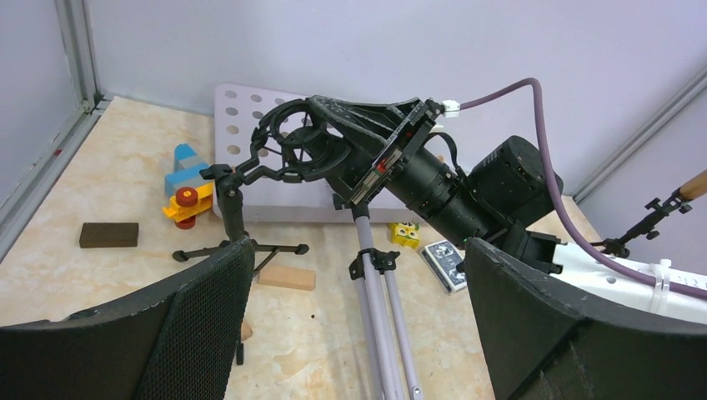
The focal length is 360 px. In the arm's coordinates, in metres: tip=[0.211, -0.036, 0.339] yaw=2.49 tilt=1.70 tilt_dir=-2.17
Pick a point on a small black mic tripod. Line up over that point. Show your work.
Small black mic tripod: at (231, 213)
Going straight down, the gripper lands: below the picture
Error right in the picture ≈ -0.075 m
Error up in the picture ≈ 0.151 m
Picture right, in the arm's axes = (cos(yaw), sin(yaw)) = (cos(2.49), sin(2.49)) = (-0.795, 0.606)
Picture up, in the arm's axes = (-sin(yaw), cos(yaw)) = (-0.606, -0.795)
Move = error right × picture right + error up × picture up = -0.075 × (-0.795, 0.606) + 0.151 × (-0.606, -0.795) = (-0.032, -0.165) m
New position = tip + move = (0.211, -0.036) + (-0.032, -0.165) = (0.179, -0.201) m
Distance to move = √((-0.032)² + (-0.165)²) = 0.168 m
Lined up already (within 0.02 m)? 0.168 ≥ 0.02, so no
